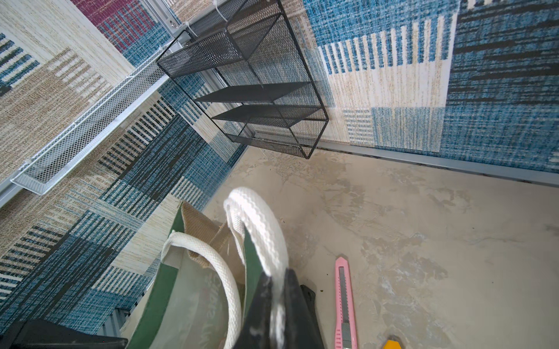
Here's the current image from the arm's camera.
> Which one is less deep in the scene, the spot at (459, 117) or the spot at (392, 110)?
the spot at (459, 117)
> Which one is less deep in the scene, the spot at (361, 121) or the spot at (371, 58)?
the spot at (371, 58)
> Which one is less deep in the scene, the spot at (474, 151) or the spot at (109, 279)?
the spot at (474, 151)
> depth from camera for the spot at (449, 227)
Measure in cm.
33.7 centimeters
